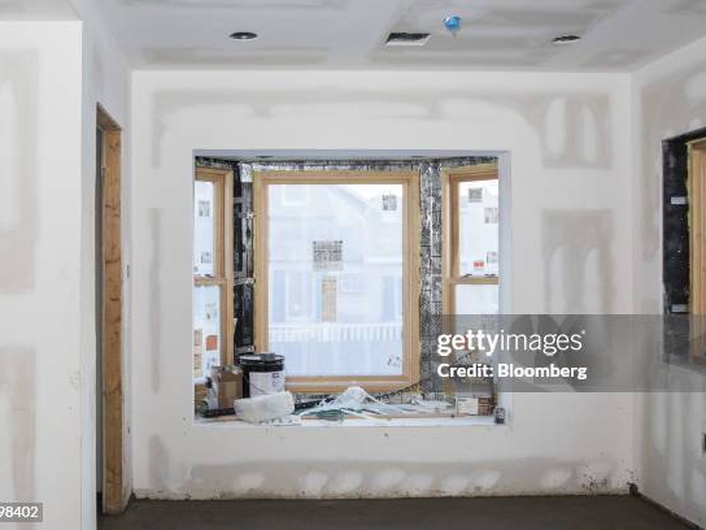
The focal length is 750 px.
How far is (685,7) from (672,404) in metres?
2.14

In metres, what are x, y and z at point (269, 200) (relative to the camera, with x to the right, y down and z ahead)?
(-0.66, -0.51, 5.89)

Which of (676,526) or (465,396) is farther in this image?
(465,396)

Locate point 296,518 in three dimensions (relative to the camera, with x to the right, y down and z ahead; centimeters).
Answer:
(-31, 141, 416)

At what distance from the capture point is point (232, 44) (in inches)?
156

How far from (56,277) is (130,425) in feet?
5.25

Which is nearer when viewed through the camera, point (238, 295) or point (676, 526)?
point (676, 526)

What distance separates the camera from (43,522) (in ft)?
10.1

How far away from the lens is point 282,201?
5893 mm

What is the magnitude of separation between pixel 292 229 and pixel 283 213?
0.47 ft

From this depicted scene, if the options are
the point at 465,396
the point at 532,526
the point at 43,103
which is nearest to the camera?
the point at 43,103

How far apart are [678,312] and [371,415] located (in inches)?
77.7

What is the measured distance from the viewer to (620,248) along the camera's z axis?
15.3ft

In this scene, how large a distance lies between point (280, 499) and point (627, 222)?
8.95ft

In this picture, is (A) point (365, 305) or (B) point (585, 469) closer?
(B) point (585, 469)

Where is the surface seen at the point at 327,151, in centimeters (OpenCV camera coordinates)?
(-16, -71, 466)

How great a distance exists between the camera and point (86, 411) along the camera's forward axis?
125 inches

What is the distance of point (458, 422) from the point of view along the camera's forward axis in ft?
15.3

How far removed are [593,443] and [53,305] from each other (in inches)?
129

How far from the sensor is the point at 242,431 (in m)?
4.51

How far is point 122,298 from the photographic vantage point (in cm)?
420

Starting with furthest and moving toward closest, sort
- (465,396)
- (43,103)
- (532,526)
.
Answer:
1. (465,396)
2. (532,526)
3. (43,103)

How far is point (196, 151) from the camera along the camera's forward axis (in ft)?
15.0
